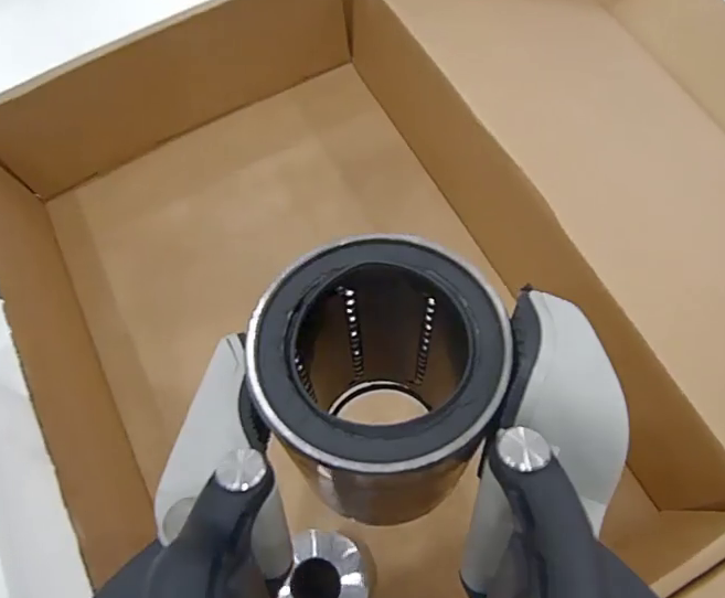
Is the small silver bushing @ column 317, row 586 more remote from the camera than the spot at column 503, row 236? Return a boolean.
false
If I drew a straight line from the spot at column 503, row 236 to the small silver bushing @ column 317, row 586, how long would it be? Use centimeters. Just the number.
16.9
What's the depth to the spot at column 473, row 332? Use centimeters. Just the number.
10.6
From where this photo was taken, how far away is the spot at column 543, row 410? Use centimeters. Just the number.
9.4
